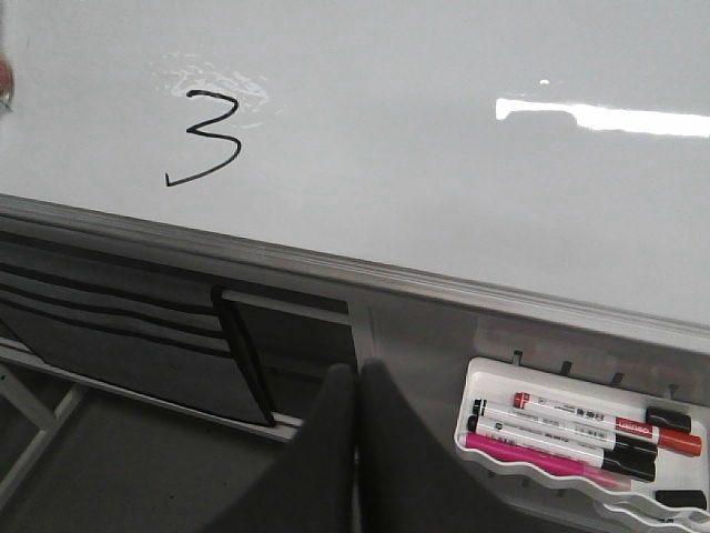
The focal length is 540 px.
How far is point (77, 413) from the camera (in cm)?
123.9
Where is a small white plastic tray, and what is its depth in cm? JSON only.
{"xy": [492, 380], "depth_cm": 47.4}
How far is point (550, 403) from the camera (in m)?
0.457
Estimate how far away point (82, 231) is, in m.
0.455
